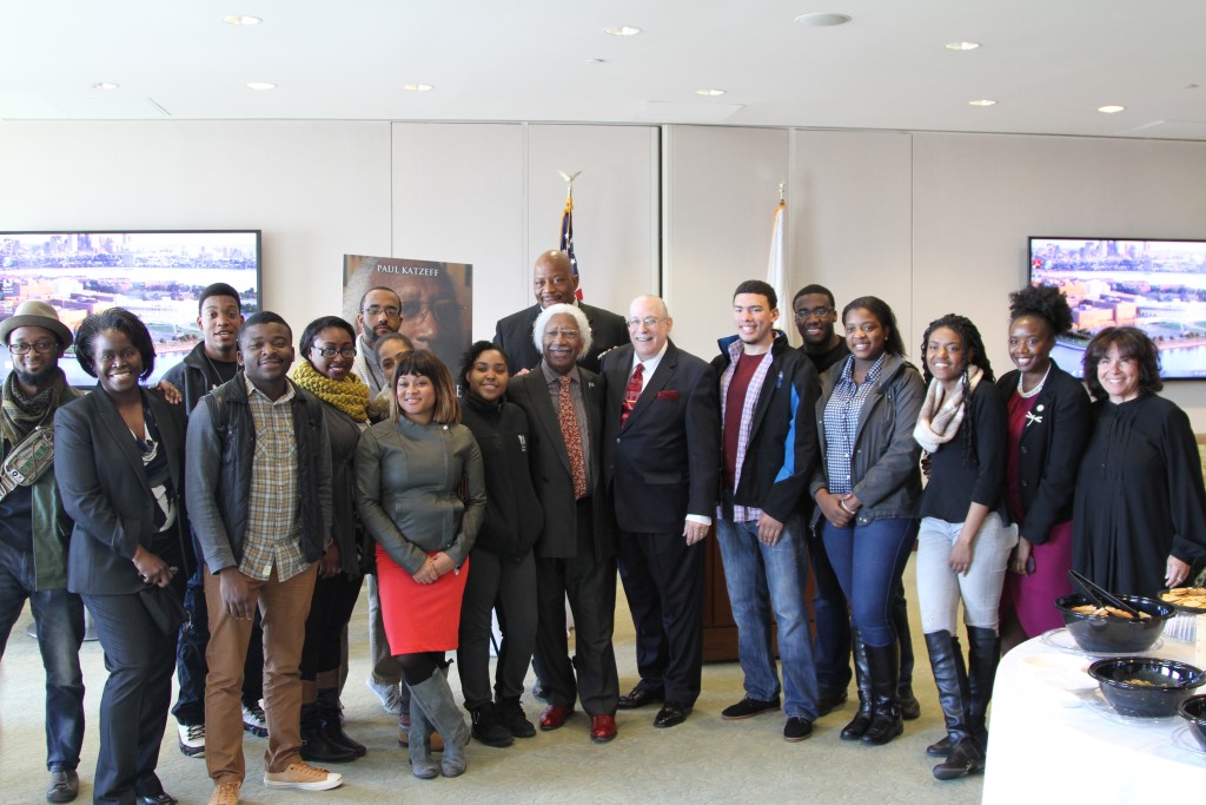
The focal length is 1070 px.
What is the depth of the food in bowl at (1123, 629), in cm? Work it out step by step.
Endpoints: (1057, 608), (1175, 612)
Real size ≈ 26.7 cm
Size in the image = √((1175 − 1057)² + (612 − 608)²) = 118 px
Depth = focal length × real size ÷ size in the image = 1070 × 26.7 ÷ 118 = 242.1 cm
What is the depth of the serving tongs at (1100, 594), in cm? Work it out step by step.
Endpoints: (1068, 573), (1143, 618)
Real size ≈ 20.9 cm
Size in the image = √((1143 − 1068)² + (618 − 573)²) = 87 px
Depth = focal length × real size ÷ size in the image = 1070 × 20.9 ÷ 87 = 257.0 cm
